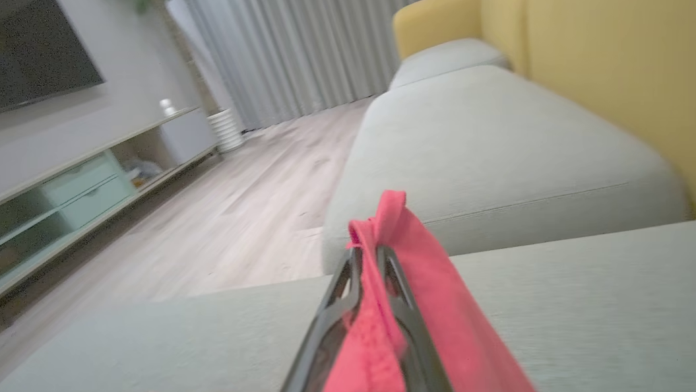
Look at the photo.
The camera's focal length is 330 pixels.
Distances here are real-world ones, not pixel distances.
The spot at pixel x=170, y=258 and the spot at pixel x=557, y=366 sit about 165 cm from each other.
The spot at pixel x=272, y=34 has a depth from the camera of 352 cm.
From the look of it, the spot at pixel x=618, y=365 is 18 cm from the camera.
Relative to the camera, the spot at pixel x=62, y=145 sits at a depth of 218 cm.
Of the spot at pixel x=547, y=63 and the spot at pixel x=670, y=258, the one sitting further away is the spot at pixel x=547, y=63.
